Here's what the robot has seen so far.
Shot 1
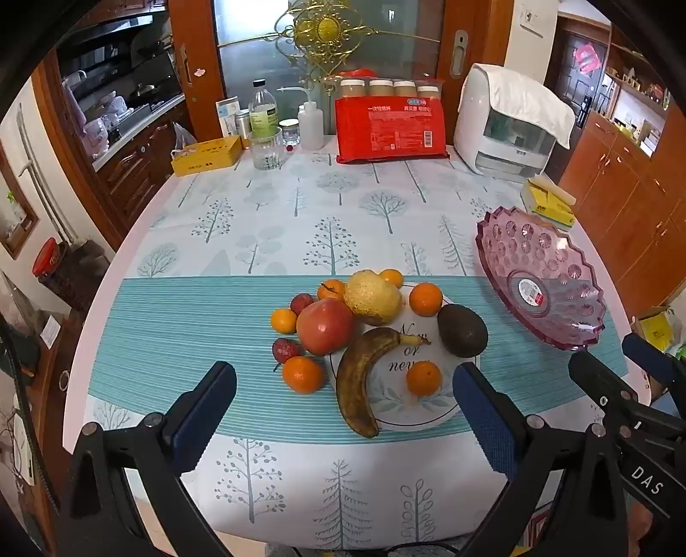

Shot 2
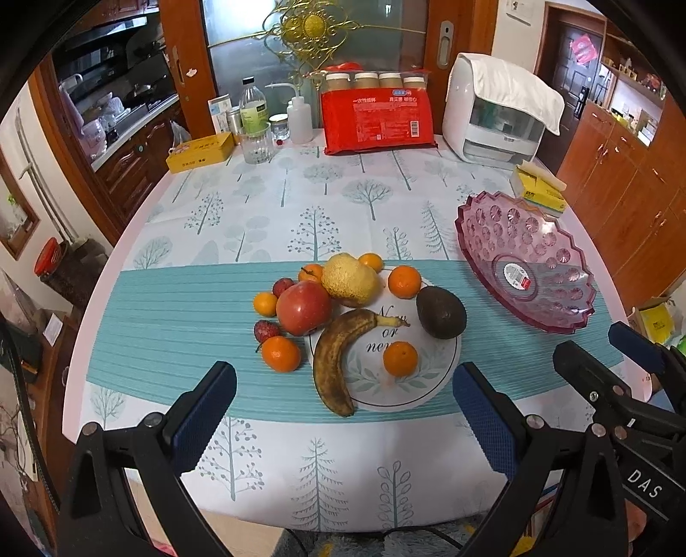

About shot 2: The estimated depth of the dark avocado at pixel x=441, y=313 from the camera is 29.1 cm.
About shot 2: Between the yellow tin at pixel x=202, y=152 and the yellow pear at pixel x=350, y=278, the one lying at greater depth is the yellow tin.
